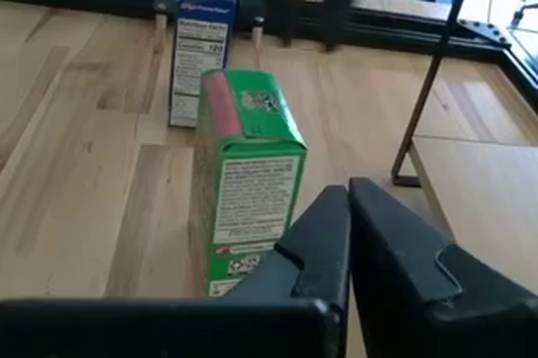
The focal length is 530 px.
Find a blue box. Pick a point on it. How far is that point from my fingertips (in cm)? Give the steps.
Where the fingertips would meet: at (350, 197), depth ≈ 10.9 cm
Blue box: at (205, 0), depth ≈ 38.0 cm
Ahead = object depth - fingertip depth = 38.0 - 10.9 = 27.1 cm
Right of the fingertips ≈ -7.8 cm
Down from the fingertips ≈ -9.6 cm
Straight-line distance = sqrt(ahead^2 + right^2 + down^2) = sqrt(27.1^2 + (-7.8)^2 + (-9.6)^2) = 29.8 cm
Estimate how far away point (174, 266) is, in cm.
32.5
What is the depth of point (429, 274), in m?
0.07
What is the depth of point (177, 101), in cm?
42.1
